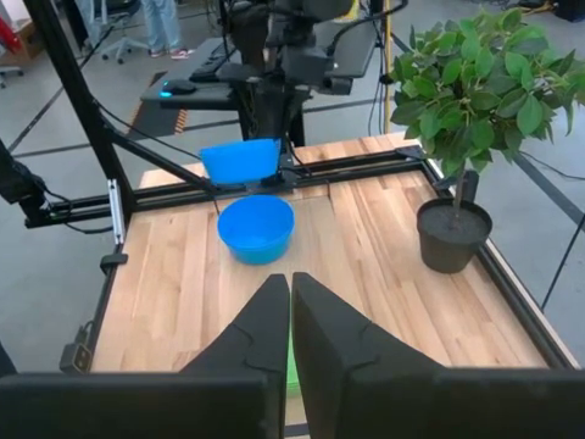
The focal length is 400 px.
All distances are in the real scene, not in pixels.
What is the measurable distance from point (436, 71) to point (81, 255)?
206.5cm

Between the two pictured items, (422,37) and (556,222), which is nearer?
(422,37)

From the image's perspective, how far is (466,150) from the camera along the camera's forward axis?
1.678 ft

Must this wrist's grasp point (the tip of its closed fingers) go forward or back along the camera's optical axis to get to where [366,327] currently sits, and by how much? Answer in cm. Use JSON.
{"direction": "back", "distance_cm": 3.5}

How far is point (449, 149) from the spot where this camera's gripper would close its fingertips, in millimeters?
467

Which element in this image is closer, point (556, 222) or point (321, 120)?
point (556, 222)

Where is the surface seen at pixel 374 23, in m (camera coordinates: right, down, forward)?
(0.279, -0.674, 1.398)

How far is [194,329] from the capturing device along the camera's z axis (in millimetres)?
694

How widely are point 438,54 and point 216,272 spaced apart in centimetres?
53.9

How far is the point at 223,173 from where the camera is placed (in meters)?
0.592

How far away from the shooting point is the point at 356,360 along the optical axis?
0.063 meters

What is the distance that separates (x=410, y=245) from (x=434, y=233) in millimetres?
103

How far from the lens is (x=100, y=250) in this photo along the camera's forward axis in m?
2.059

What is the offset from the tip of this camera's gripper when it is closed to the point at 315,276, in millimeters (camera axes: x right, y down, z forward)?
(32, 63, 471)

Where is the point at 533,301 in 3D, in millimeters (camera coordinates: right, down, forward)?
(390, 135, 684)

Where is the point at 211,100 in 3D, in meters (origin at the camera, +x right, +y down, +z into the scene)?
(-0.267, -0.388, 1.276)

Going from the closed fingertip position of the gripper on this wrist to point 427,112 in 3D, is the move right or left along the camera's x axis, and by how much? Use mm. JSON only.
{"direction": "right", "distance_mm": 167}

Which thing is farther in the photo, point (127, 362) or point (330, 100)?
point (330, 100)

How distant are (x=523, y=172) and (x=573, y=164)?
27.2 centimetres

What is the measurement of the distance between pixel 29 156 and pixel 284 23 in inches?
122.68

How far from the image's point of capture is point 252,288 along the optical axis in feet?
1.874

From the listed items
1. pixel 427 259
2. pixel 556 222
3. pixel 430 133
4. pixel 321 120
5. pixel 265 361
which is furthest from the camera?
pixel 321 120

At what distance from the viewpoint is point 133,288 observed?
0.778m

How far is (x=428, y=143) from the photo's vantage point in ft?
1.722

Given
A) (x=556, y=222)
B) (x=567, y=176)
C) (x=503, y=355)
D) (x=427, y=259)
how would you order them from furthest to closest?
(x=567, y=176), (x=556, y=222), (x=427, y=259), (x=503, y=355)

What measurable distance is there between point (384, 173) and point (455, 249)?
342 mm

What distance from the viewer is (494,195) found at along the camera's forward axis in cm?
216.0
